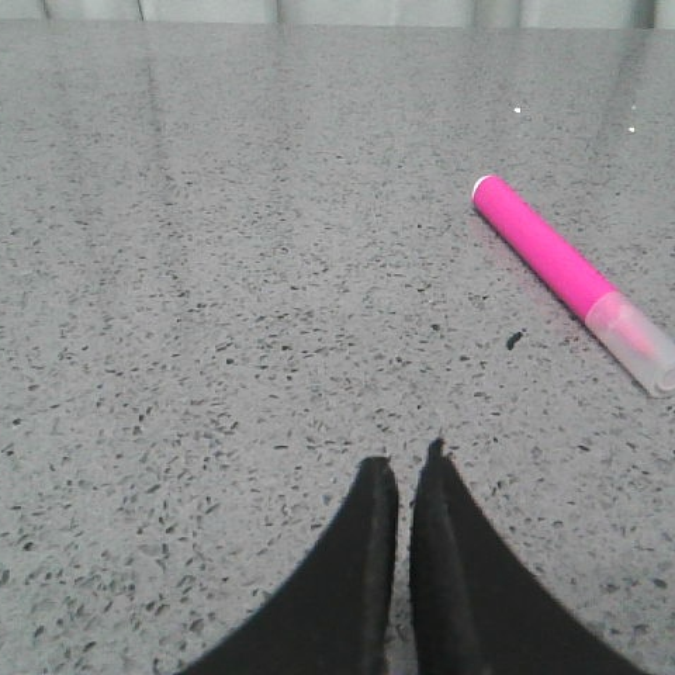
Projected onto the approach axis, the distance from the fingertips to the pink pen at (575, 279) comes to 13cm.
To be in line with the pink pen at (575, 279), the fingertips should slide 6cm to the right.
